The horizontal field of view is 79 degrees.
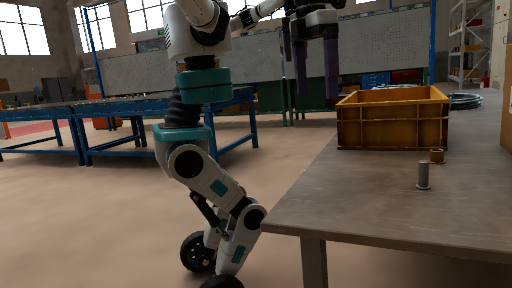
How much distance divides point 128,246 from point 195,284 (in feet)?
2.098

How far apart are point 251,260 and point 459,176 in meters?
1.176

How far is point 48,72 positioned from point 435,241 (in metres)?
20.136

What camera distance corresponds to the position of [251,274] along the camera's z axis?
150.0 cm

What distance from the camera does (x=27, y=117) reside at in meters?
4.225

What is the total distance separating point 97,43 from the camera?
17.058 m

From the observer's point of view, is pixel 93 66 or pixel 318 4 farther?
pixel 93 66

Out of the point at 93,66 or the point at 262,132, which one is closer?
the point at 262,132

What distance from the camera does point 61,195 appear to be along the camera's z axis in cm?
294.8

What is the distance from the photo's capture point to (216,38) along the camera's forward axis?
36.99 inches

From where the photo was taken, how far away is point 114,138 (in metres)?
5.930

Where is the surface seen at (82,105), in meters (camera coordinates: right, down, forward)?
(-2.085, -0.463, 3.727)

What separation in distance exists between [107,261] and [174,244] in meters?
0.370

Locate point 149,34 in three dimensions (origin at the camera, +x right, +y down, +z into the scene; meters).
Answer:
(-5.068, -5.211, 14.760)

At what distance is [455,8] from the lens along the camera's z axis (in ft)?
26.164

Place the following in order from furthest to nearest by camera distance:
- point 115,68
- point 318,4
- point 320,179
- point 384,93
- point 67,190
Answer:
point 115,68, point 67,190, point 384,93, point 320,179, point 318,4

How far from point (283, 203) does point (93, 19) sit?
19616 millimetres

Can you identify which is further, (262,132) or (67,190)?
(262,132)

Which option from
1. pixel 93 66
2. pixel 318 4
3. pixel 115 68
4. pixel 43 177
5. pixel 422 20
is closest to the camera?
pixel 318 4

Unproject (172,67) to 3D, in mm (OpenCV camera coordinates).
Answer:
(-1593, -1459, 5916)

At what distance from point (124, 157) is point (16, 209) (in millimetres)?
1624

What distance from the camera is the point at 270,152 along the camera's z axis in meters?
3.720

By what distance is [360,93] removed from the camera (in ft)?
4.383
